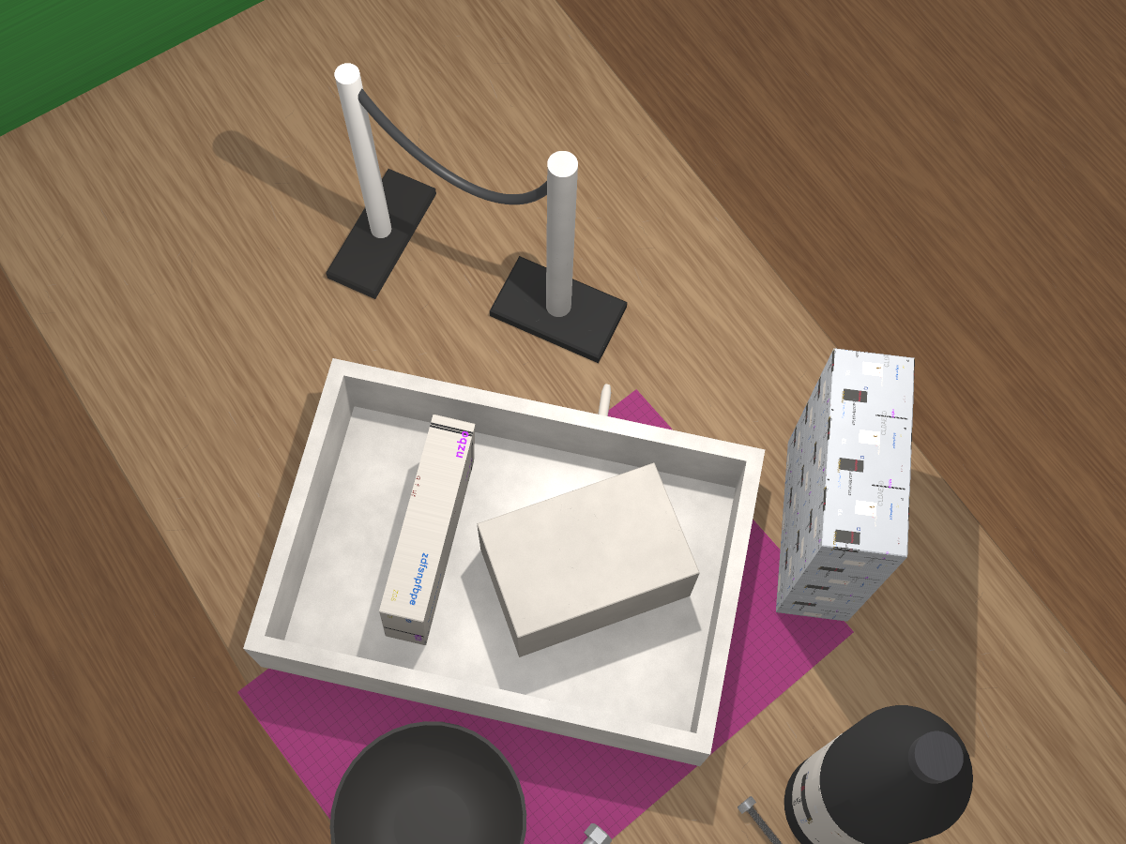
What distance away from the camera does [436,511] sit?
1120 millimetres

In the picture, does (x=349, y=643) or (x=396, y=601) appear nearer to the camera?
(x=396, y=601)

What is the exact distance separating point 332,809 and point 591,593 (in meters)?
0.266

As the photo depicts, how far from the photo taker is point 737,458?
1167 millimetres

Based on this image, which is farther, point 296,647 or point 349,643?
point 349,643

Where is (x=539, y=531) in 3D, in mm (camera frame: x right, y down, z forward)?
(-20, 90, 1132)

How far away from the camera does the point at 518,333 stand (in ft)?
4.224

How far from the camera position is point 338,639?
117.8 cm

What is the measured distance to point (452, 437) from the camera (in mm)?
1143

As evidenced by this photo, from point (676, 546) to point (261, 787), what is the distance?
3.133 feet

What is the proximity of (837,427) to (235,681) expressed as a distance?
1.142 meters

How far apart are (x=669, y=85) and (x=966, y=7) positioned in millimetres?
532

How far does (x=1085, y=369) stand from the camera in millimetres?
2086

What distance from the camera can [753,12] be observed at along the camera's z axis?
2312 mm

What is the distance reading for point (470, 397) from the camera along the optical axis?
1.183 metres

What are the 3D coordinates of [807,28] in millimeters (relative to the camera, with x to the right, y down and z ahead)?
(408, -657, 2302)

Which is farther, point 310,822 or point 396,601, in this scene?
point 310,822
